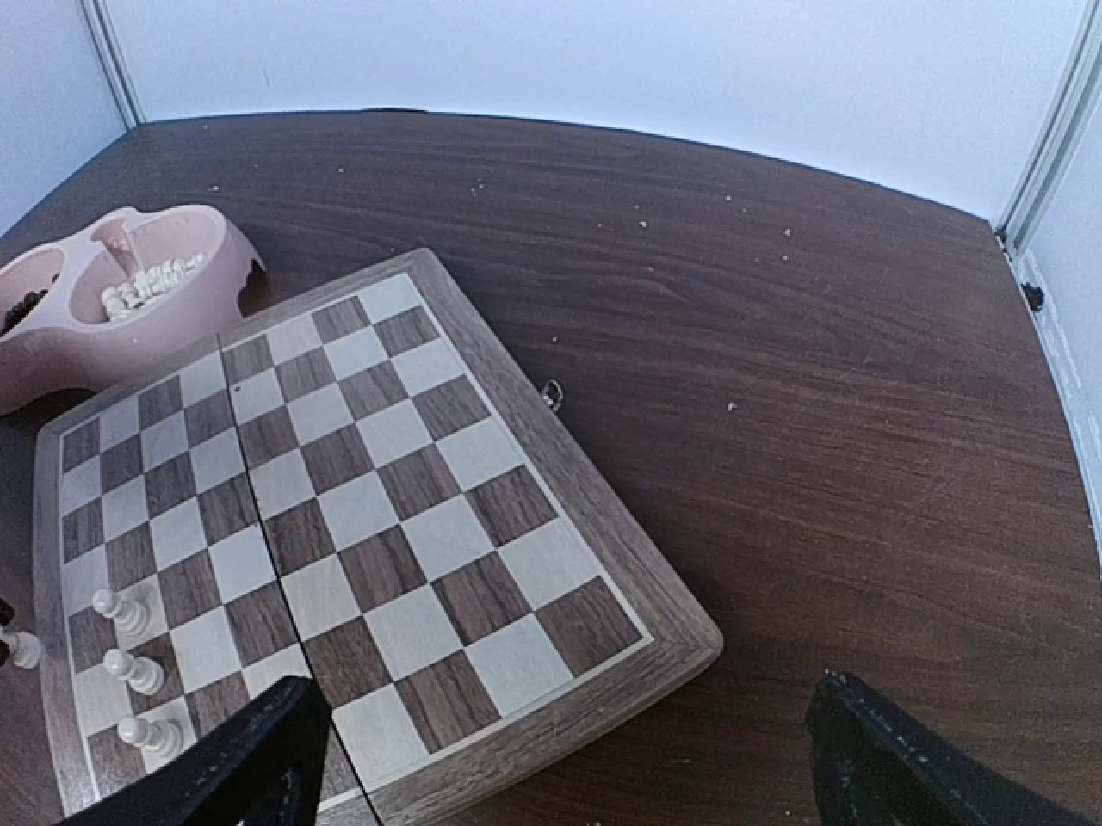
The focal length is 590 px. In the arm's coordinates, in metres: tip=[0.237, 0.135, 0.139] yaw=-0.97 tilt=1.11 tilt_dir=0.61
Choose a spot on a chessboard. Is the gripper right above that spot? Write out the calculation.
Chessboard: pixel (338, 498)
Where the gripper would land: (574, 772)
Error right in the picture ≈ -0.102 m
Error up in the picture ≈ 0.108 m
Picture right, in the arm's axes = (cos(yaw), sin(yaw)) = (cos(-0.97), sin(-0.97)) = (0.565, -0.825)
Picture up, in the arm's axes = (-sin(yaw), cos(yaw)) = (0.825, 0.565)
Move = error right · picture right + error up · picture up = -0.102 · (0.565, -0.825) + 0.108 · (0.825, 0.565) = (0.031, 0.145) m
New position = tip + move = (0.237, 0.135) + (0.031, 0.145) = (0.268, 0.280) m
Distance to move = √(0.031² + 0.145²) = 0.148 m
Lined up (within 0.02 m)? 0.148 ≥ 0.02, so no
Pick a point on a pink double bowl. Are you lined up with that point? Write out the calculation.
Pink double bowl: pixel (66, 345)
Where the gripper would land: (574, 772)
Error right in the picture ≈ -0.333 m
Error up in the picture ≈ 0.204 m
Picture right, in the arm's axes = (cos(yaw), sin(yaw)) = (cos(-0.97), sin(-0.97)) = (0.565, -0.825)
Picture up, in the arm's axes = (-sin(yaw), cos(yaw)) = (0.825, 0.565)
Move = error right · picture right + error up · picture up = -0.333 · (0.565, -0.825) + 0.204 · (0.825, 0.565) = (-0.020, 0.390) m
New position = tip + move = (0.237, 0.135) + (-0.020, 0.390) = (0.217, 0.525) m
Distance to move = √((-0.020)² + 0.390²) = 0.391 m
Lined up (within 0.02 m)? 0.391 ≥ 0.02, so no
